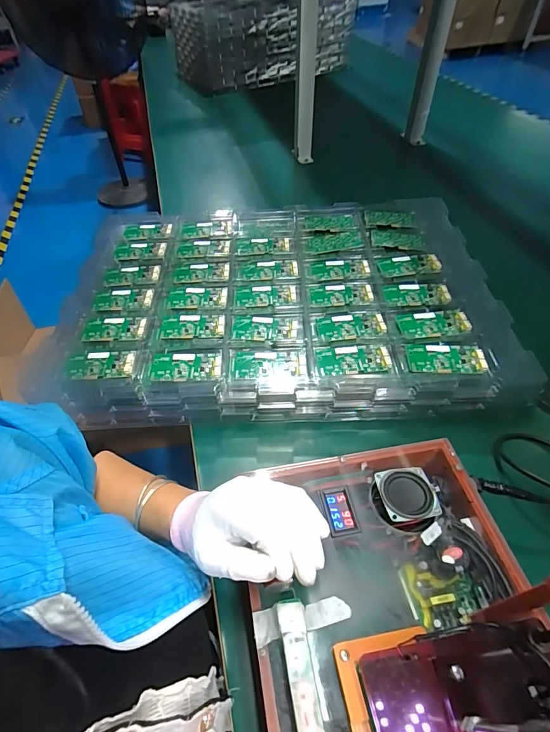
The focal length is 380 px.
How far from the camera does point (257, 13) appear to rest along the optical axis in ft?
4.907

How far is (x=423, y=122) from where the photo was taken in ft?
3.720

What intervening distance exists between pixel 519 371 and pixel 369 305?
0.698 feet

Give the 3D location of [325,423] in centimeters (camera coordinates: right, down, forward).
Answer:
(7.1, 8.3, 54.0)

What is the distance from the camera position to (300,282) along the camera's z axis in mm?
626

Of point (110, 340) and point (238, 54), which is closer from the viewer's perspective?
point (110, 340)

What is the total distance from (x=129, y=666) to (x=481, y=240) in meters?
0.893

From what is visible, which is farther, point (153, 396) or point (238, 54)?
point (238, 54)

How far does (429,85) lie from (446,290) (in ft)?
2.628

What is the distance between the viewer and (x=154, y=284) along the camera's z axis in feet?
2.059

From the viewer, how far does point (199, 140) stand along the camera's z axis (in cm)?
126.0

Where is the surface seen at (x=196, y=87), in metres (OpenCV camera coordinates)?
(-0.351, -1.218, 1.704)

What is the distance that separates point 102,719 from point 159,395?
1.136 ft

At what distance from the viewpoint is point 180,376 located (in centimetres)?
50.0

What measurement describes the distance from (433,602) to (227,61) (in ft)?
6.104

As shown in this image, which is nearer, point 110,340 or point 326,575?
point 326,575

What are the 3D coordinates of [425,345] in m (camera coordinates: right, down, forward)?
(0.204, -0.026, 0.531)

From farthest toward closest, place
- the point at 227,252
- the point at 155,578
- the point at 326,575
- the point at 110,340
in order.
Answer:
1. the point at 227,252
2. the point at 110,340
3. the point at 326,575
4. the point at 155,578

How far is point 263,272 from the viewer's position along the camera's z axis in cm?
65.0

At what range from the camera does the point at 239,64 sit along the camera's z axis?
5.062 ft

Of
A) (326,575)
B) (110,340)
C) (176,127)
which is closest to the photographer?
(326,575)

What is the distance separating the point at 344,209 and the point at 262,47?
126.0 cm

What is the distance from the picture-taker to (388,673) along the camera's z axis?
0.273m
